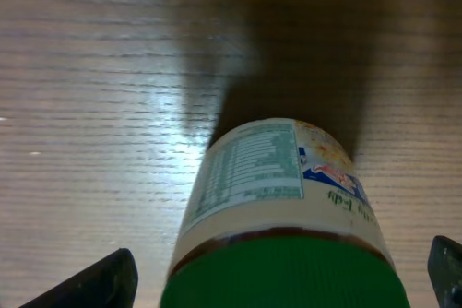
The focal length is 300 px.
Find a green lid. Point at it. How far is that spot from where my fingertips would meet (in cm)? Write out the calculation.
Where the fingertips would meet: pixel (274, 269), depth ≈ 9.5 cm
Green lid: pixel (294, 280), depth ≈ 5.9 cm
Ahead = object depth - fingertip depth = 5.9 - 9.5 = -3.6 cm
Right of the fingertips ≈ 0.4 cm
Down from the fingertips ≈ -1.1 cm
Straight-line distance = sqrt(ahead^2 + right^2 + down^2) = sqrt((-3.6)^2 + 0.4^2 + (-1.1)^2) = 3.8 cm
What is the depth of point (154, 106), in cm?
11.5
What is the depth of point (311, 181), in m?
0.082
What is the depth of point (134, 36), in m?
0.101
